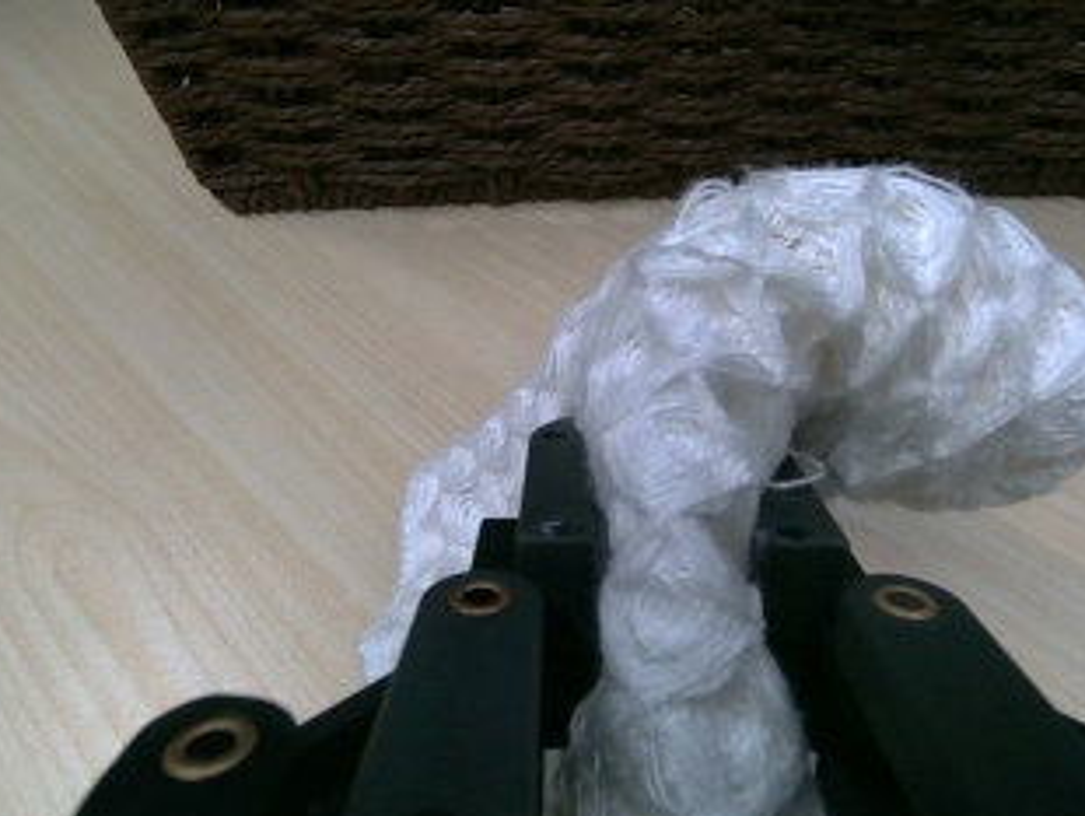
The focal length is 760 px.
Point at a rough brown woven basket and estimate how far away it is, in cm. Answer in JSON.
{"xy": [344, 103], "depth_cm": 19.0}
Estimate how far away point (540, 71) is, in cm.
18.6
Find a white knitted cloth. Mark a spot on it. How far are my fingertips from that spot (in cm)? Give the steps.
Where the fingertips would meet: pixel (632, 478), depth ≈ 11.2 cm
White knitted cloth: pixel (845, 323), depth ≈ 8.4 cm
Ahead = object depth - fingertip depth = 8.4 - 11.2 = -2.8 cm
Right of the fingertips ≈ 2.1 cm
Down from the fingertips ≈ -1.9 cm
Distance = √(ahead² + right² + down²) = √((-2.8)² + 2.1² + (-1.9)²) = 4.0 cm
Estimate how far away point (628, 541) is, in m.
0.081
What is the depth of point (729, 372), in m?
0.083
